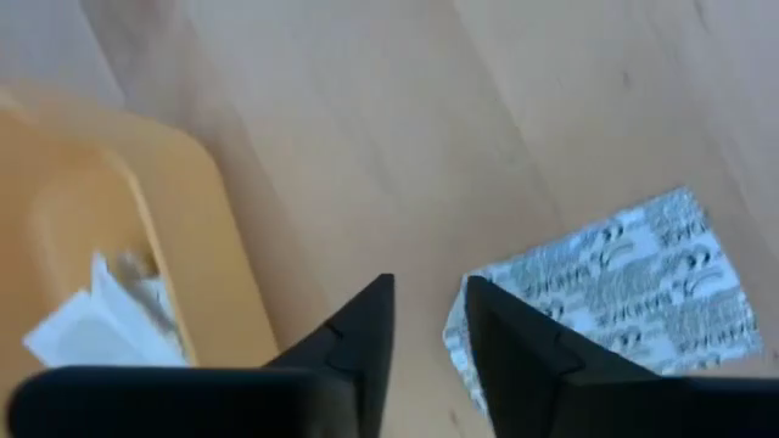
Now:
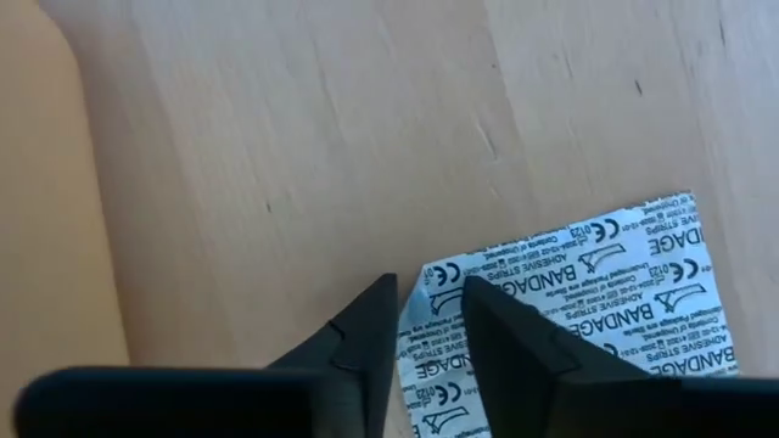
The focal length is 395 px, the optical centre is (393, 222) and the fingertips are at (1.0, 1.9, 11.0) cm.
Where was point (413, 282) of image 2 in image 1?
[457, 288]
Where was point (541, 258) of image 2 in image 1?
[557, 260]
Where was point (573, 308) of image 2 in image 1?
[594, 301]
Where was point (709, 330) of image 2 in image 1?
[728, 307]
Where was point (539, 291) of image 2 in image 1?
[560, 289]
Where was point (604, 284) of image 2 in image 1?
[619, 277]
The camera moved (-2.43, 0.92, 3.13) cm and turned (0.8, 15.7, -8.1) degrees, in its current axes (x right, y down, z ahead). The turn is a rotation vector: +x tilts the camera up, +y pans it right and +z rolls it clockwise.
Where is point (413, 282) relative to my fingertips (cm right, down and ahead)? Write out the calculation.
Match in image 1: (457, 288)
Lens distortion: small
Corrected for the turn = (457, 288) rotated by (-0.8, -15.7, 8.1) degrees = (338, 294)
Disparity in x = 338 - 413 = -75 px
Pixels from centre = 338 - 393 = -55 px
Depth = (focal length * move right - pixels from centre * move ahead) / disparity = (395 * (-2.43) - (-55) * 3.13) / (-75) = (-959.85 - (-172.15)) / (-75) = -787.7 / (-75) = 10.5 cm
Right of the camera = (x - centre x) * depth / focal length = (413 - 393) * 10.5 / 395 = 0.5 cm
Down from the camera = (y - centre y) * depth / focal length = (282 - 222) * 10.5 / 395 = 1.6 cm
Offset = (right, down, depth) - fingertips = (0.5, 1.6, 10.5) - (1.0, 1.9, 11.0) = (-0.5, -0.3, -0.5) cm
Would closing now pinch that exact spot? yes
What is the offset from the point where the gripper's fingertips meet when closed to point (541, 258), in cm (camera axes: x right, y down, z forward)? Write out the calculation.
Match in image 1: (557, 260)
Lens distortion: small
Corrected for the turn = (557, 260) rotated by (-0.8, -15.7, 8.1) degrees = (434, 277)
Disparity in x = 434 - 541 = -107 px
Pixels from centre = 434 - 393 = 41 px
Depth = (focal length * move right - pixels from centre * move ahead) / disparity = (395 * (-2.43) - 41 * 3.13) / (-107) = (-959.85 - 128.33) / (-107) = -1088.18 / (-107) = 10.2 cm
Right of the camera = (x - centre x) * depth / focal length = (541 - 393) * 10.2 / 395 = 3.8 cm
Down from the camera = (y - centre y) * depth / focal length = (258 - 222) * 10.2 / 395 = 0.9 cm
Offset = (right, down, depth) - fingertips = (3.8, 0.9, 10.2) - (1.0, 1.9, 11.0) = (2.8, -1.0, -0.8) cm
Would closing now pinch that exact spot? maybe
